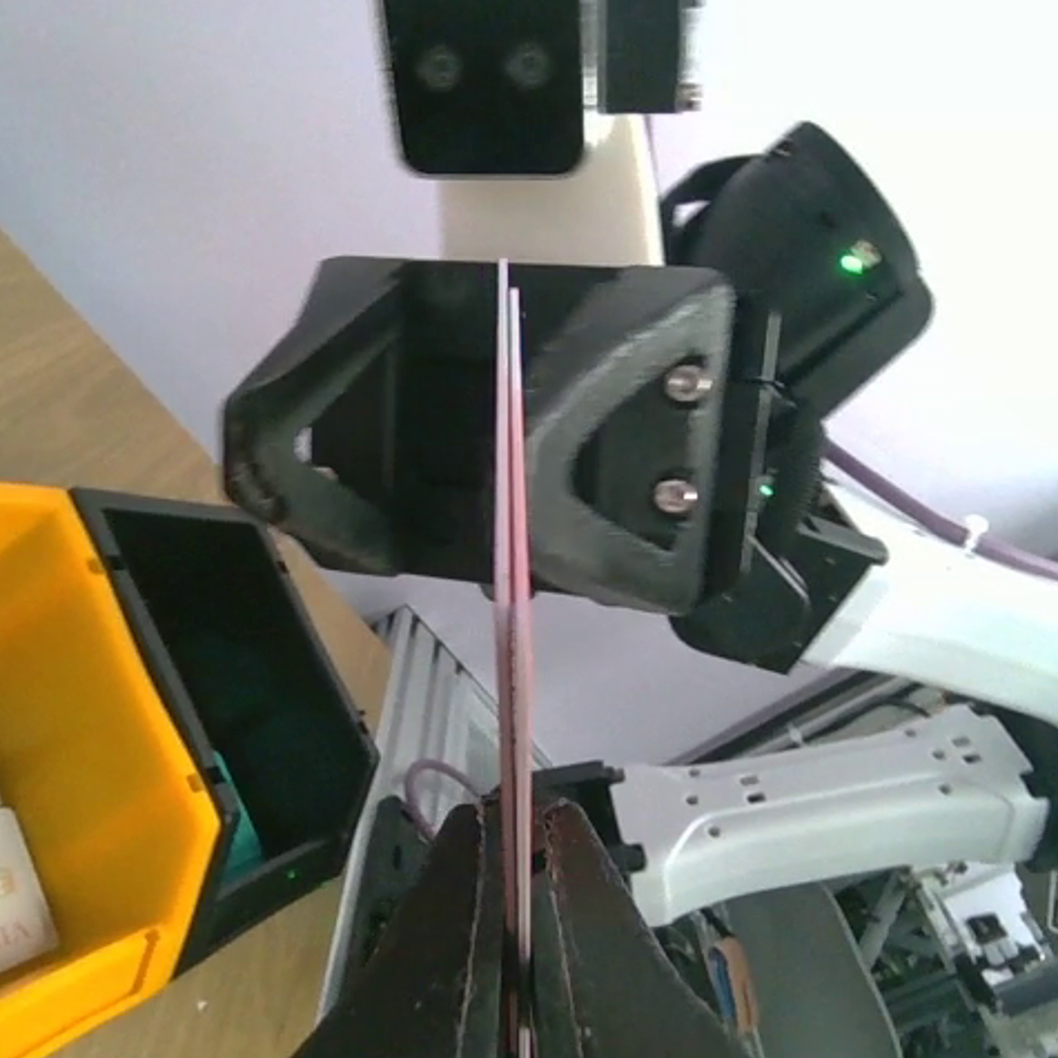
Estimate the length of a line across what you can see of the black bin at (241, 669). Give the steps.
True span ≈ 17.8 cm
Edges: (197, 506), (286, 902)
Span in pixels = √((286 - 197)² + (902 - 506)²) = 406 px
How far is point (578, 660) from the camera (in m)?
0.74
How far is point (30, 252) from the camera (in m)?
0.57
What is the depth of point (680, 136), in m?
0.53
